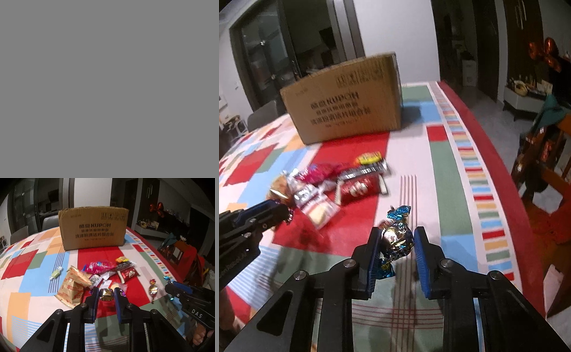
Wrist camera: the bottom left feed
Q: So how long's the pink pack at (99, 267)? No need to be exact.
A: 0.08 m
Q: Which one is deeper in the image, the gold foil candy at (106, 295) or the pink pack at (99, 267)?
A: the pink pack
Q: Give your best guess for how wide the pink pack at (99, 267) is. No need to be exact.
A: 0.03 m
